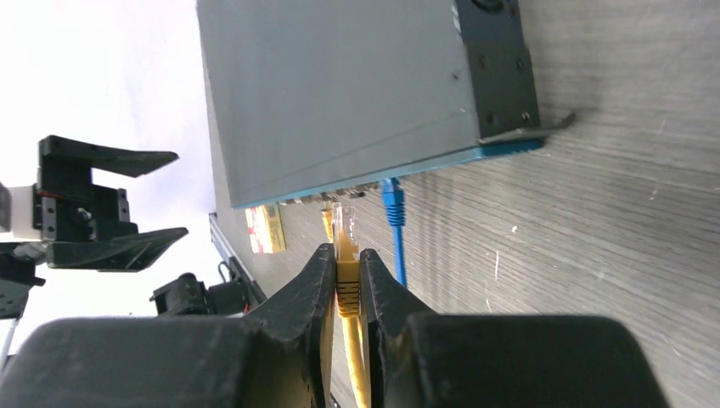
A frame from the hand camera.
### From the camera, how far is point <308, 95>, in cm?
approximately 26.5 centimeters

### Quick sanity check: point <31, 175> more than 53 centimeters out from the camera? Return a boolean.
true

### Is it the case that point <171, 124> lies farther from the camera than point <414, 110>? Return a boolean.
true

### Kindly provide the distance between point <406, 83> and point <414, 110>. In cm, please.
approximately 1.4 centimeters

### What is the direct line distance between point <542, 98> and point <171, 124>, in cm?
approximately 78.6 centimeters

### Depth reading at point <406, 83>, in cm?
approximately 17.8 centimeters

### What depth does the camera see point <542, 98> at, in cm?
approximately 16.6 centimeters

